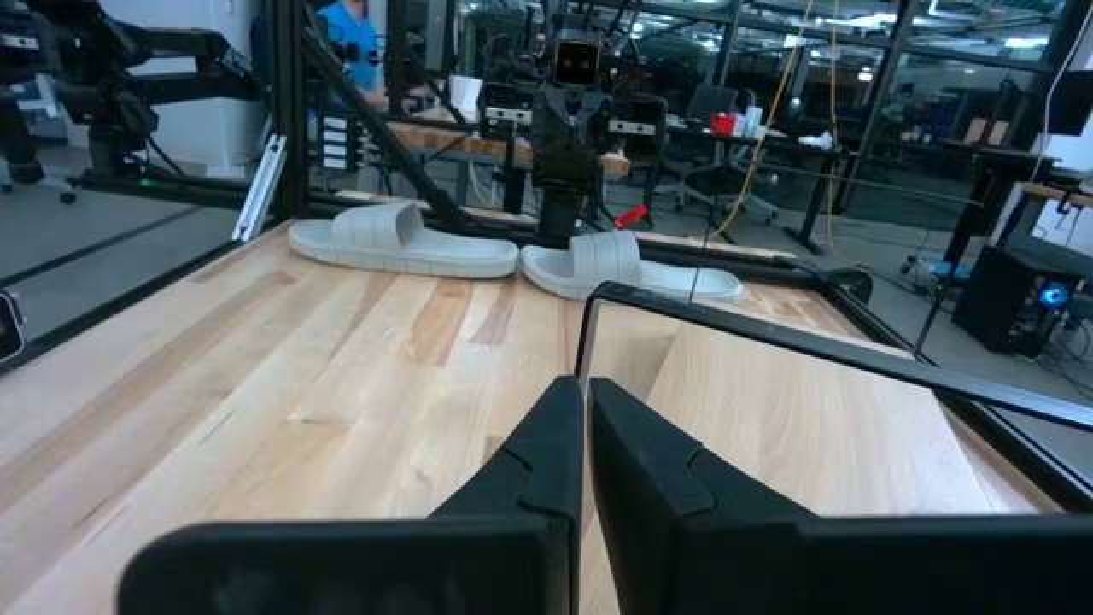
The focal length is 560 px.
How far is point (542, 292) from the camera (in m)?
0.630
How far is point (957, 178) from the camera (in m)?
4.262
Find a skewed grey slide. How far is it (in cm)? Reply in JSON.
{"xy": [378, 238], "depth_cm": 60.5}
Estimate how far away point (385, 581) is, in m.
0.036
